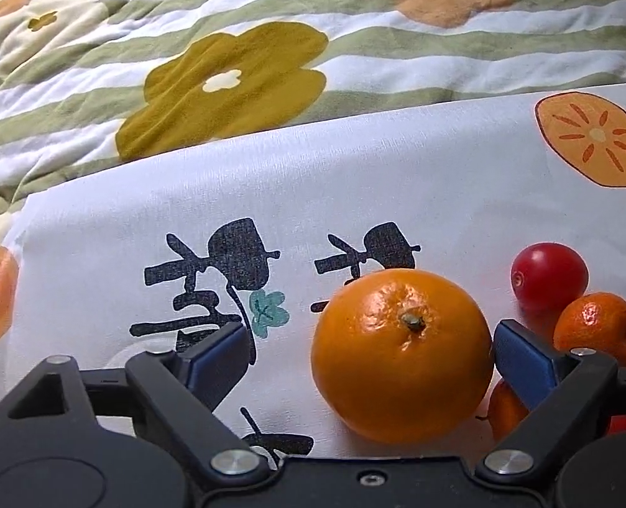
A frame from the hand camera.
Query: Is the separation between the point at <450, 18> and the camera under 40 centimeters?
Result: No.
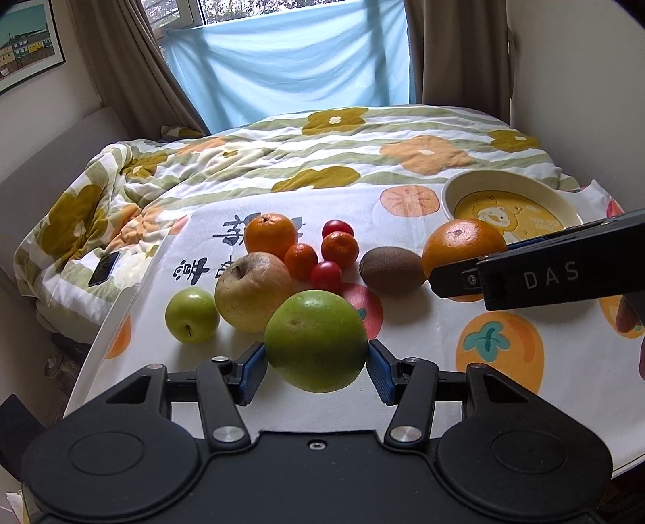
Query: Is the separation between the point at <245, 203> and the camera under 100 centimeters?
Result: Yes.
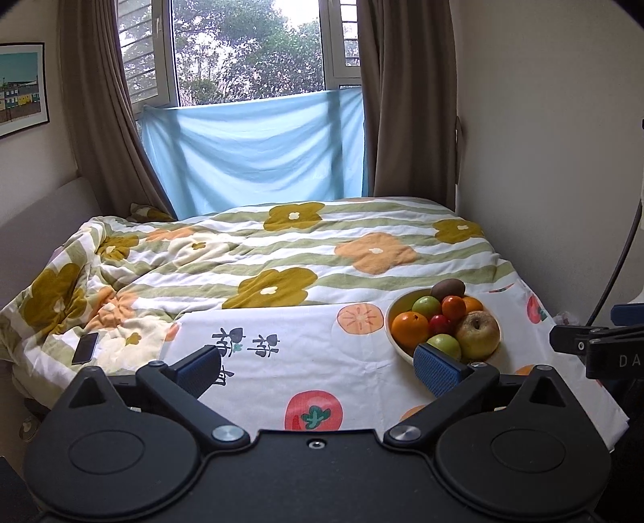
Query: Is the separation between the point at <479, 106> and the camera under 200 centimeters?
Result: Yes.
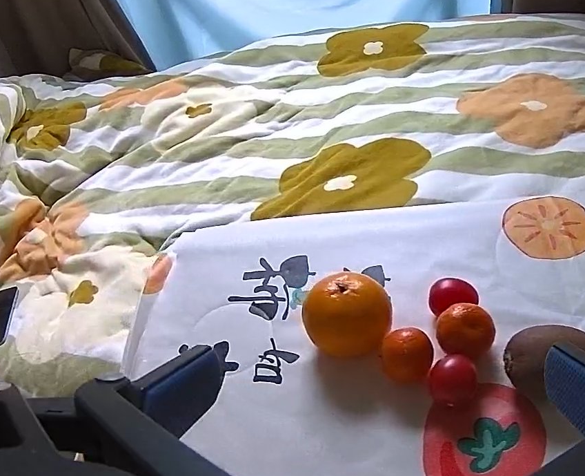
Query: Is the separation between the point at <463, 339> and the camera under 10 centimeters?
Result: No.
